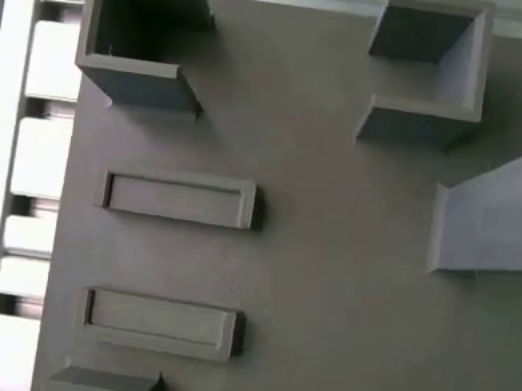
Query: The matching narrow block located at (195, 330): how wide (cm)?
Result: ~1.9cm
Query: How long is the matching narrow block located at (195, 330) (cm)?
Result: ~5.6cm
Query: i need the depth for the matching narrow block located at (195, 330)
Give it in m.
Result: ~0.189m
